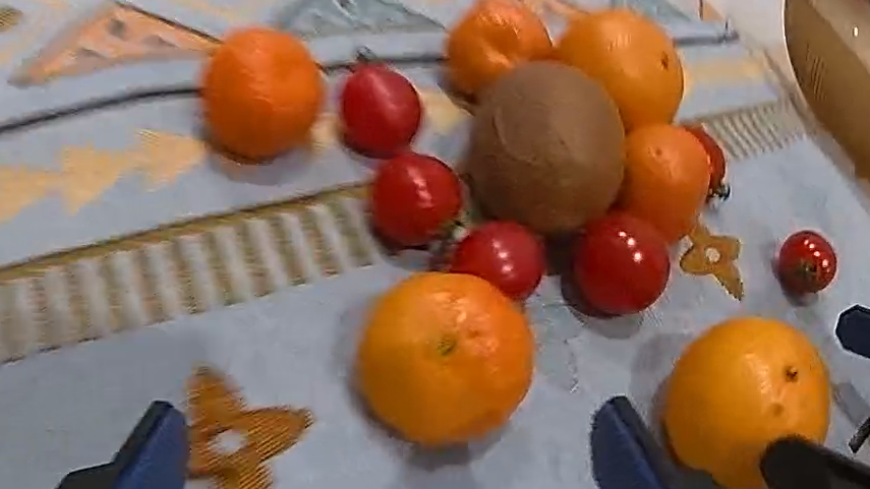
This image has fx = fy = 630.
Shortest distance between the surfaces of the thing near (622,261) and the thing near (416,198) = 4.0 cm
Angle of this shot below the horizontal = 51 degrees
